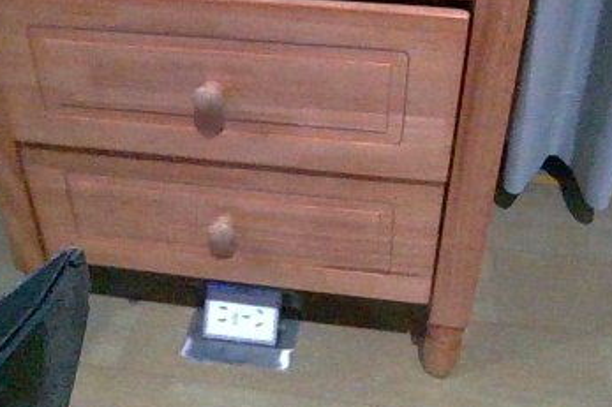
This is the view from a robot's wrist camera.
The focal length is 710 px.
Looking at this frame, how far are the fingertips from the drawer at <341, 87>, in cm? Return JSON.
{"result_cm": 44.3}
